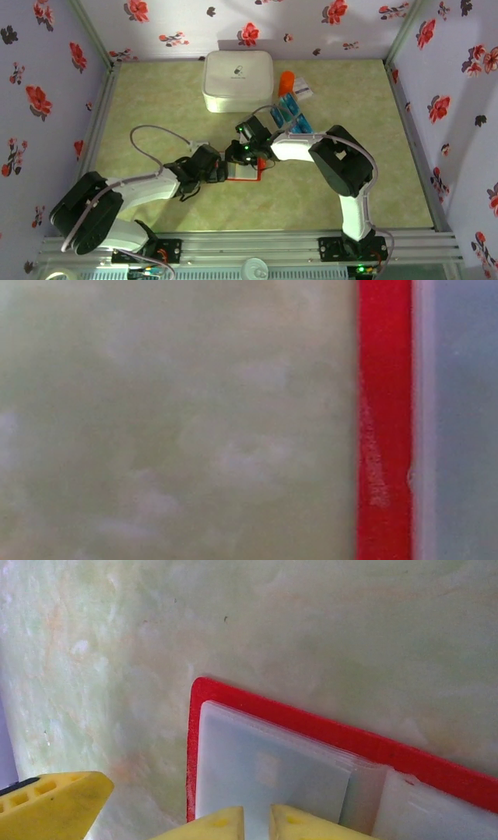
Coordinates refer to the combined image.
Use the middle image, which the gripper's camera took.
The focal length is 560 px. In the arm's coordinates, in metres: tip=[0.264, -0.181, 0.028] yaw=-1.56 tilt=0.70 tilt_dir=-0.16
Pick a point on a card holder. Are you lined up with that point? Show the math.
Card holder: at (385, 464)
Where the gripper would land if it went straight down: (270, 542)
Gap right in the picture ≈ 0.023 m
Gap up in the picture ≈ 0.016 m
Picture right, in the arm's axes = (cos(yaw), sin(yaw)) = (cos(-1.56), sin(-1.56)) = (0.011, -1.000)
Picture up, in the arm's axes = (-sin(yaw), cos(yaw)) = (1.000, 0.011)
Move = gap right × picture right + gap up × picture up = 0.023 × (0.011, -1.000) + 0.016 × (1.000, 0.011) = (0.016, -0.023) m
Target = tip + move = (0.264, -0.181) + (0.016, -0.023) = (0.280, -0.204) m
Length of the move = √(0.016² + (-0.023)²) = 0.028 m
Lined up (within 0.02 m)? 0.028 ≥ 0.02, so no
